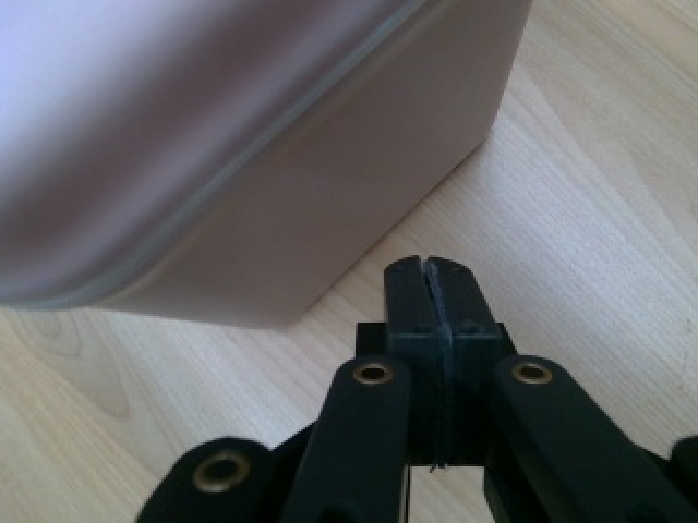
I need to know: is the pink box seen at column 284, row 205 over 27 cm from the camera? No
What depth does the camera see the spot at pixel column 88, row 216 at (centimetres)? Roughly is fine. 7
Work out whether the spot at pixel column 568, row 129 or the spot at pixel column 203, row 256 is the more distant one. spot at pixel column 568, row 129
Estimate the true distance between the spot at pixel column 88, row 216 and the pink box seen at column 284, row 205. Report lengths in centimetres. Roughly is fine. 5
